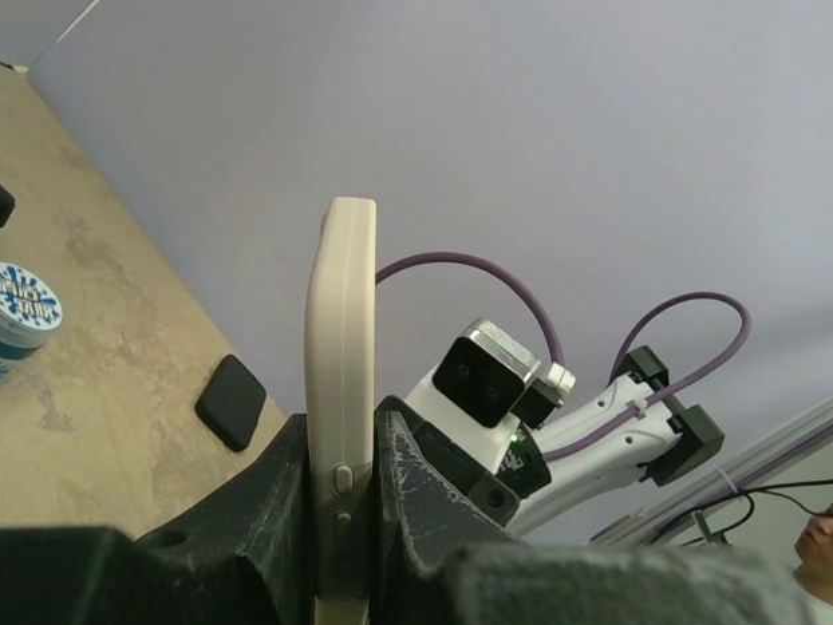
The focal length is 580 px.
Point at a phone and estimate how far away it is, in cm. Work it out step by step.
Location: (232, 398)
Opposite edges: (209, 380), (256, 426)
Apparent size = √((256 − 209)² + (426 − 380)²) = 66 px
Actual size ≈ 7.7 cm
Depth = focal length × actual size / apparent size = 580 × 7.7 / 66 = 67.7 cm
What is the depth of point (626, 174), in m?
0.723
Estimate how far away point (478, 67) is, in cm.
72.8
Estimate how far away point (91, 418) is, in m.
0.474
